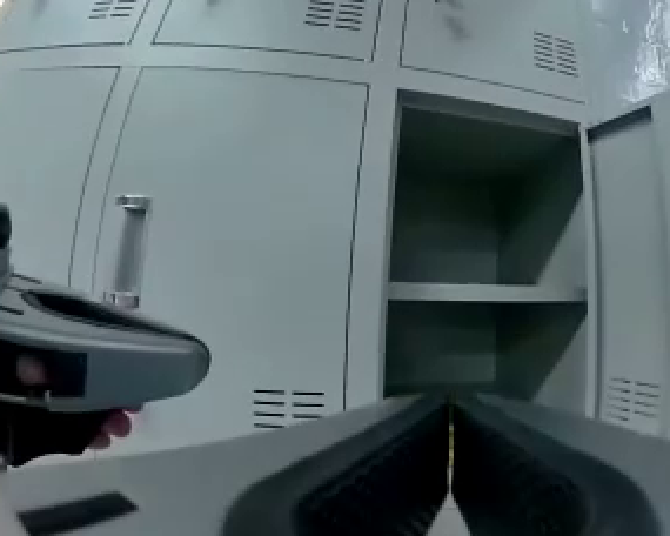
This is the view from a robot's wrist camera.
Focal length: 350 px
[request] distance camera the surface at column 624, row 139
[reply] Its depth is about 30.5 centimeters.
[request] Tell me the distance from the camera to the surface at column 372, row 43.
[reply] That's 35.4 centimeters.
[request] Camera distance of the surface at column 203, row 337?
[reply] Roughly 35.3 centimeters from the viewpoint.
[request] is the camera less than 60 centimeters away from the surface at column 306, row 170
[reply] Yes
